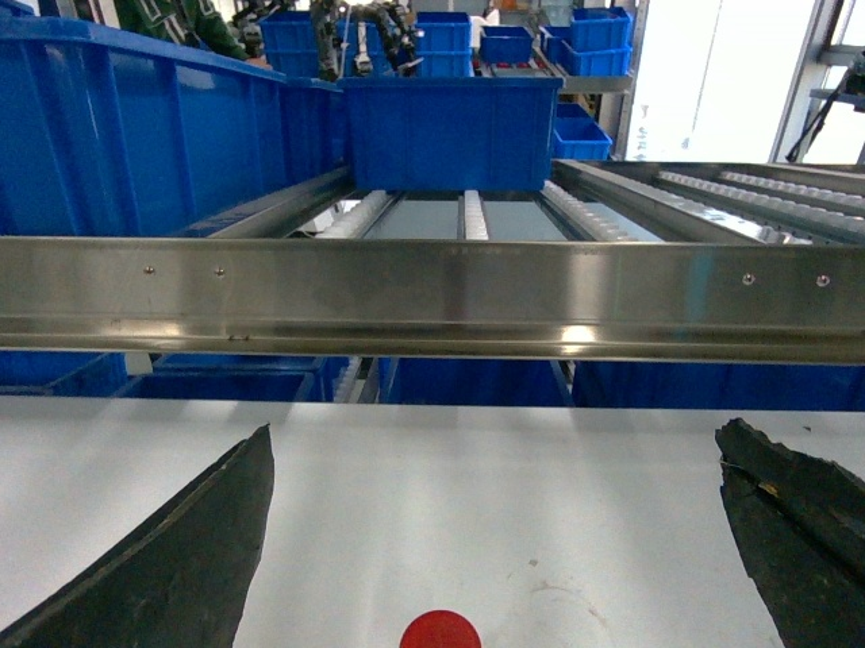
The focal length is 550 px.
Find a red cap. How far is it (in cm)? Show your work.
Pixel: (439, 629)
Opposite edges: (406, 628), (476, 628)
Apparent size = 476 - 406 = 70 px
Real size ≈ 3.0 cm
Distance from the camera = focal length × real size / apparent size = 550 × 3.0 / 70 = 23.6 cm
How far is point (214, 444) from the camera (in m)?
0.47
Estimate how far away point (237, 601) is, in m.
0.09
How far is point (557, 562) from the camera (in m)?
0.37
